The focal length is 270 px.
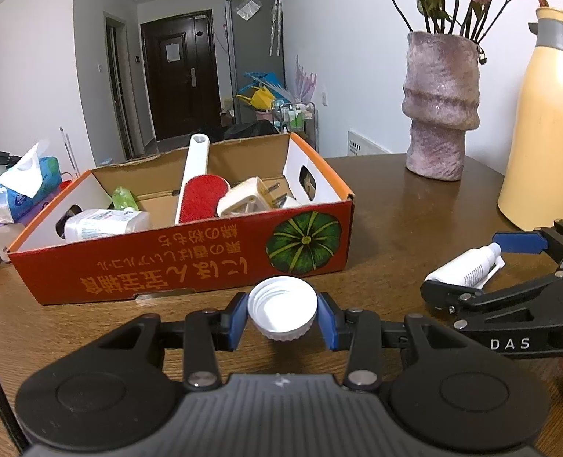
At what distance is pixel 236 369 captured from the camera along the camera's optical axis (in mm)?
159

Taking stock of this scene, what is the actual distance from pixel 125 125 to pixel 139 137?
1.050 ft

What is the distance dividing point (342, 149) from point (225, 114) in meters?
3.001

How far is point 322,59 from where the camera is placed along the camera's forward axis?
4.875 ft

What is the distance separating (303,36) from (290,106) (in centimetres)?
67.5

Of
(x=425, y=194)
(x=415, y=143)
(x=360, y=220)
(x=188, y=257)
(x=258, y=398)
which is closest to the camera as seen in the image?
(x=258, y=398)

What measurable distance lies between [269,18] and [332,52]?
57.08 inches

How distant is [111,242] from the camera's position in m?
0.176

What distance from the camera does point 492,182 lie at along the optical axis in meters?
0.392

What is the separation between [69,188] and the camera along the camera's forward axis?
287 mm

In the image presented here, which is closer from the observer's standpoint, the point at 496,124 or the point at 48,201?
the point at 48,201

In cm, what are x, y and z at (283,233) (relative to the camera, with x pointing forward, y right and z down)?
(20.0, 0.1, 0.3)

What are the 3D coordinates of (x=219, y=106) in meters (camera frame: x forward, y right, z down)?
(4.100, -1.011, -1.987)

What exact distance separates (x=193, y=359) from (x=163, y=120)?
4725 millimetres

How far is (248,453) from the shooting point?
36mm

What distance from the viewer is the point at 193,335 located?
83 millimetres

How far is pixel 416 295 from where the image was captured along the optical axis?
0.201m

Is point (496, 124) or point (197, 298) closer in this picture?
point (197, 298)

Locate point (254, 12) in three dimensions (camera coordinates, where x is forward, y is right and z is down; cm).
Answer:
(209.5, -26.8, -215.2)

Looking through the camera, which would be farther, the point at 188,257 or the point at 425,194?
the point at 425,194

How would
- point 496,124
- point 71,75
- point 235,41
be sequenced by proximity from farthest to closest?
point 235,41
point 71,75
point 496,124

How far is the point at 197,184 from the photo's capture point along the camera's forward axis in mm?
279

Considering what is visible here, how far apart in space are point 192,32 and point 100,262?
459.7 centimetres
